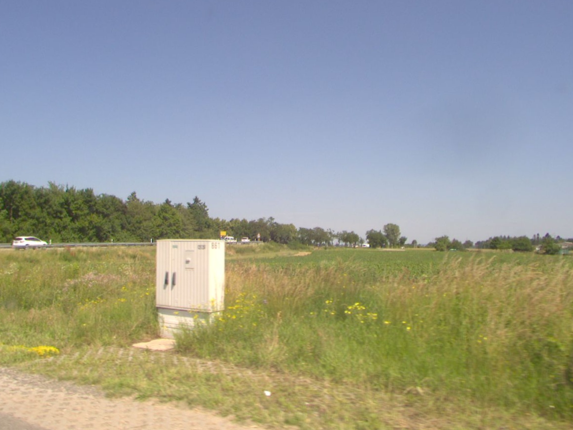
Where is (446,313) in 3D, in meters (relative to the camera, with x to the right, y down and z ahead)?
(2.31, 1.38, 7.17)

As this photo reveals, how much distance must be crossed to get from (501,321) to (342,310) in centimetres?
246

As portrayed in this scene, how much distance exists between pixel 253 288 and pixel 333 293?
1.70 metres

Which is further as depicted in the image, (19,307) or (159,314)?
(19,307)

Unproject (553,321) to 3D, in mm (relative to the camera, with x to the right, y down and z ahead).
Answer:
(2923, 1134, 5507)

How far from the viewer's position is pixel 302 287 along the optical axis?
7.97 m

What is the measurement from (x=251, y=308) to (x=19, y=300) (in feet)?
21.7

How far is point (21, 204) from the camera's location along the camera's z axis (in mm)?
73903

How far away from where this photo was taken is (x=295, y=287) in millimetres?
8726

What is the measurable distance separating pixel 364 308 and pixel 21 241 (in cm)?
5997

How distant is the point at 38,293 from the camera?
38.9ft

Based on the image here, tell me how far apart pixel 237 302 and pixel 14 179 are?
79.9 metres

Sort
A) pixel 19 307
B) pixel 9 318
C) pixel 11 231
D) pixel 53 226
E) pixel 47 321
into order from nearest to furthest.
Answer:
pixel 47 321, pixel 9 318, pixel 19 307, pixel 11 231, pixel 53 226

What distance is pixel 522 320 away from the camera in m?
6.09

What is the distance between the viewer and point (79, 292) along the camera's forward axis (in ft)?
38.0

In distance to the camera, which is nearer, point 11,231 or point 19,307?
point 19,307

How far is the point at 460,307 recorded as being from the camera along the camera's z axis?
7238mm

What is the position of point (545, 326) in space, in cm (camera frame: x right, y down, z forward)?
(311, 129, 602)

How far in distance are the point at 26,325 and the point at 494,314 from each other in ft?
24.5

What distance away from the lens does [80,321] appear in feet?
24.9

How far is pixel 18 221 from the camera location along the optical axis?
7397 centimetres

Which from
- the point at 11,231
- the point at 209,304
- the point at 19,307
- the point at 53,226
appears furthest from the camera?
the point at 53,226
